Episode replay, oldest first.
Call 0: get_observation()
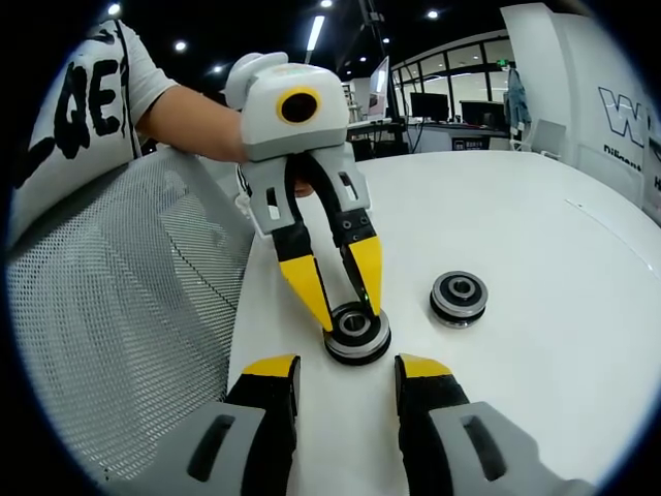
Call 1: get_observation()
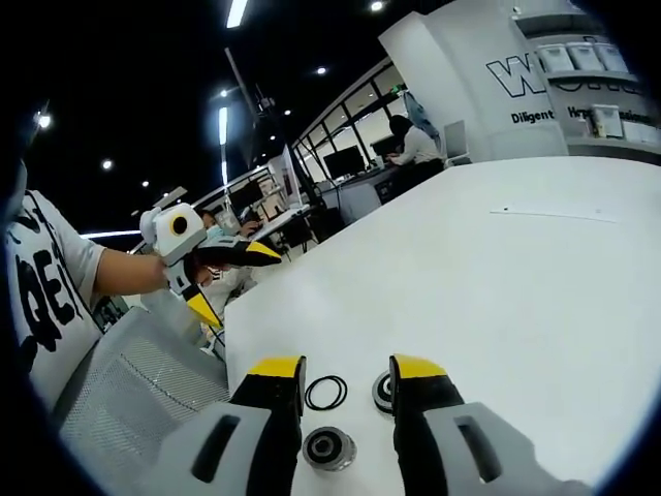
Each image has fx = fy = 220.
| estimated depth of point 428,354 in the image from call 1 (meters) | 0.19 |
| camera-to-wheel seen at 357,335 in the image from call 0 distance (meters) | 0.12 |
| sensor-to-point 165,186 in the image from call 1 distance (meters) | 3.22 |
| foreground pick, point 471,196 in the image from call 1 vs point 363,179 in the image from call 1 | point 471,196 in the image from call 1 |
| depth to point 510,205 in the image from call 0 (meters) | 0.27 |
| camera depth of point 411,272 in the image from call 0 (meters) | 0.19 |
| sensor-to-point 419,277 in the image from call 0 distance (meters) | 0.18 |
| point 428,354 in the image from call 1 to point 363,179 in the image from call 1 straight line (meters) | 2.22 |
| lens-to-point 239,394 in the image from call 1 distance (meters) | 0.06 |
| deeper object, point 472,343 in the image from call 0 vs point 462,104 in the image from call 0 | point 462,104 in the image from call 0 |
